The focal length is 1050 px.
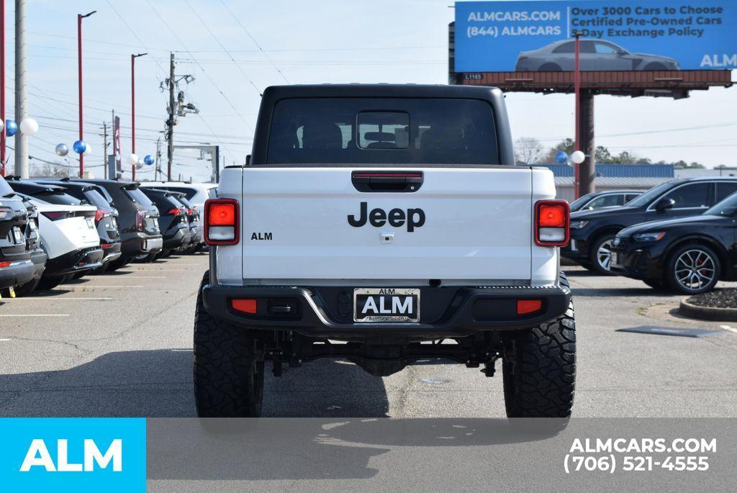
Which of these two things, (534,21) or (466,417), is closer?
(466,417)

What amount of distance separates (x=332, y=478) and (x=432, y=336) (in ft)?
3.36

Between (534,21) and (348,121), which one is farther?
(534,21)

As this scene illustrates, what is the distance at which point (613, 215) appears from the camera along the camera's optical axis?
18000 millimetres

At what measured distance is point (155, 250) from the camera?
19.5m

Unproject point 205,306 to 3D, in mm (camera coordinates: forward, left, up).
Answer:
(5625, 875, -325)

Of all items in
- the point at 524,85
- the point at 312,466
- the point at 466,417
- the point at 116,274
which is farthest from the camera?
the point at 524,85

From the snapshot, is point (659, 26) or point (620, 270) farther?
point (659, 26)

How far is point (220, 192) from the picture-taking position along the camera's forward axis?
5680mm

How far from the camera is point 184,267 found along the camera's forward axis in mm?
21609

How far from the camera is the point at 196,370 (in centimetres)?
594

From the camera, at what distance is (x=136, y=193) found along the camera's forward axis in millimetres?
18766

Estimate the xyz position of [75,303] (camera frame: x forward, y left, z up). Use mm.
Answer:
(13734, 3835, -745)

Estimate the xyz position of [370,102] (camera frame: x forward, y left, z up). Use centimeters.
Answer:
(707, -1, 97)

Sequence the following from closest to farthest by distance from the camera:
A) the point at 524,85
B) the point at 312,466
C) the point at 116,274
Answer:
1. the point at 312,466
2. the point at 116,274
3. the point at 524,85

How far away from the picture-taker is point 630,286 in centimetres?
1650

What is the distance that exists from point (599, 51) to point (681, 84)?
4488mm

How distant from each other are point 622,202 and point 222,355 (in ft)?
61.5

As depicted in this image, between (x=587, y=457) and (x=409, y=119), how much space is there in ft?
8.62

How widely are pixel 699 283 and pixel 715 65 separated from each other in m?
40.7

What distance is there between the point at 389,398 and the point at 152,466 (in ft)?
7.64

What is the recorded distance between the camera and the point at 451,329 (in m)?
5.55

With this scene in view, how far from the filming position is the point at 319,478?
514cm
